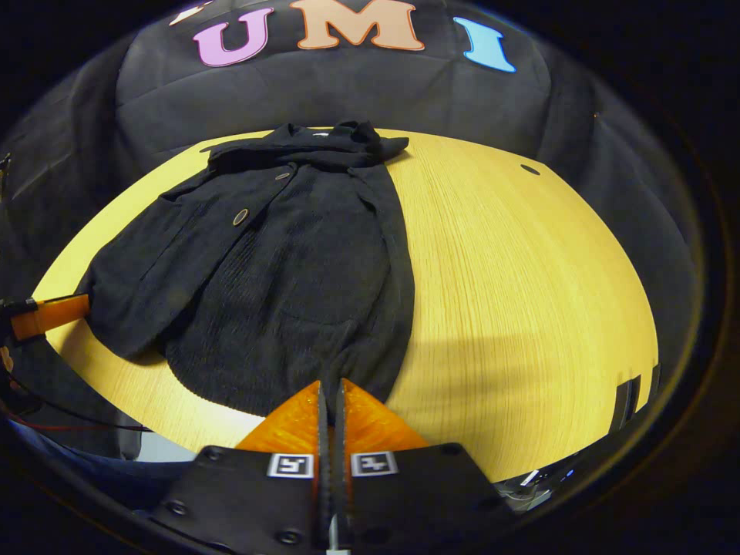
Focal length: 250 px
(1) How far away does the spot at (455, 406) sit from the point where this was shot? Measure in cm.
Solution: 13.5 cm
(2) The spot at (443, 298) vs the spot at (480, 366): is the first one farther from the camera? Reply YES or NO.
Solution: YES
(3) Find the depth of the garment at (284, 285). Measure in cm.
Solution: 18.1 cm
